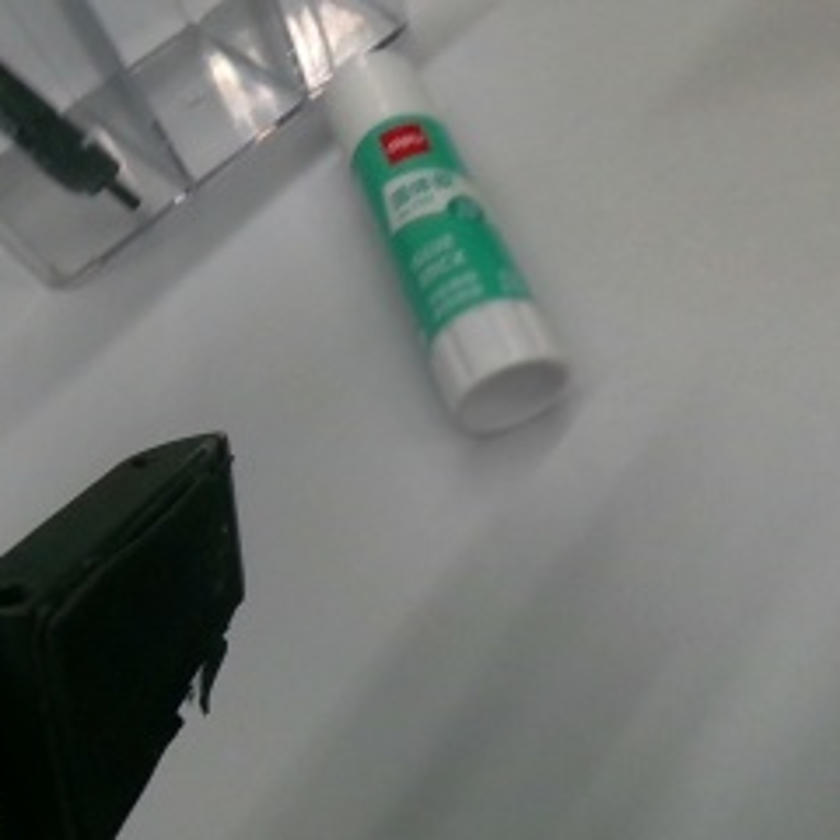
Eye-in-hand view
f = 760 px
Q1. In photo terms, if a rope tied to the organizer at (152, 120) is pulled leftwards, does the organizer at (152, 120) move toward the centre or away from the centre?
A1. Away from the centre

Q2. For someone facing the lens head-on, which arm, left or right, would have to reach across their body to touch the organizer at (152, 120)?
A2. Left

